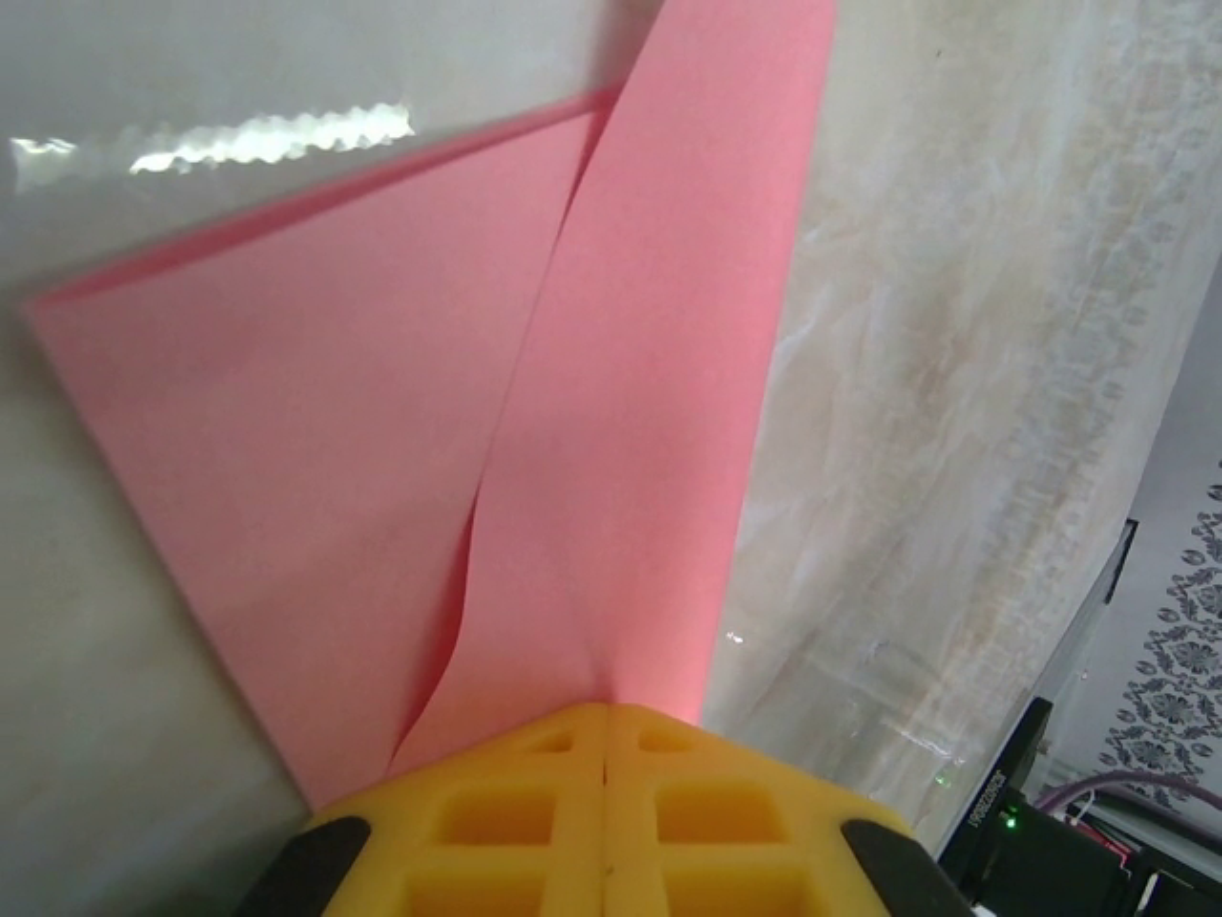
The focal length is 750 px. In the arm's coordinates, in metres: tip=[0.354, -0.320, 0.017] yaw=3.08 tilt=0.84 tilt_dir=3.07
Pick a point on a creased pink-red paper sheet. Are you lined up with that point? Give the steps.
Creased pink-red paper sheet: at (422, 415)
Going straight down, the gripper lands at: (594, 731)
Error right in the image ~ -0.020 m
Error up in the image ~ 0.050 m
Image right, in the arm's axes = (cos(yaw), sin(yaw)) = (cos(3.08), sin(3.08)) = (-0.998, 0.062)
Image up, in the arm's axes = (-sin(yaw), cos(yaw)) = (-0.062, -0.998)
Move = error right * image right + error up * image up = -0.020 * (-0.998, 0.062) + 0.050 * (-0.062, -0.998) = (0.017, -0.051) m
Target = tip + move = (0.354, -0.320) + (0.017, -0.051) = (0.371, -0.371) m
Distance to move = sqrt(0.017**2 + (-0.051)**2) = 0.054 m
Lined up (within 0.02 m)? 0.054 >= 0.02, so no
